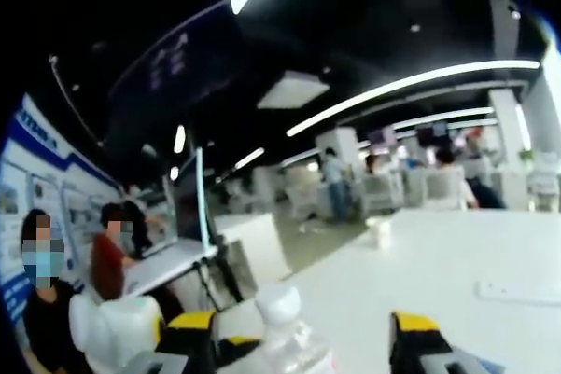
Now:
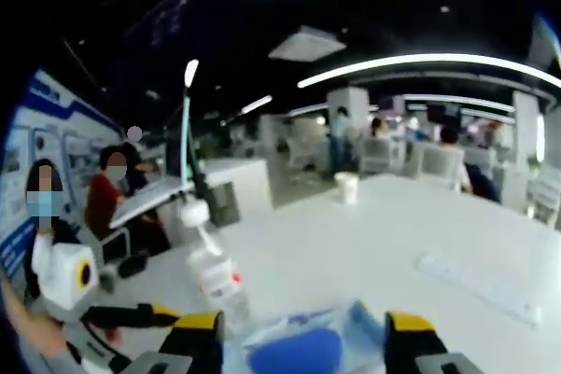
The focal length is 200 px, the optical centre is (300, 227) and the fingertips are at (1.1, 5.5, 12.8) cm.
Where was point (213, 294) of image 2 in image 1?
out of view
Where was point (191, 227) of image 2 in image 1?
[278, 321]
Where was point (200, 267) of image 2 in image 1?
[289, 364]
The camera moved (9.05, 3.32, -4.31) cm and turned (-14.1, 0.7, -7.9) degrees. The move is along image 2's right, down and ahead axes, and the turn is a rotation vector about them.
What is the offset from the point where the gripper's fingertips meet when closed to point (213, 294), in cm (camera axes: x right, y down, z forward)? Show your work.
Same point in image 1: out of view, so can't triangulate
Depth by eye ≈ 20.9 cm
Right of the camera ≈ -10.3 cm
Down from the camera ≈ 7.9 cm
From the fingertips = (right, down, depth) - fingertips = (-10.3, 7.9, 20.9) - (1.1, 5.5, 12.8) = (-11.4, 2.4, 8.1) cm
Between the fingers? no
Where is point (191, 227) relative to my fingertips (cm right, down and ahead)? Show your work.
Same point in image 1: (278, 321)
Lens distortion: too large to triangulate
Depth by eye ≈ 18.7 cm
Right of the camera ≈ -11.4 cm
Down from the camera ≈ 0.0 cm
From the fingertips = (right, down, depth) - fingertips = (-11.4, 0.0, 18.7) - (1.1, 5.5, 12.8) = (-12.5, -5.5, 5.9) cm
Between the fingers? no
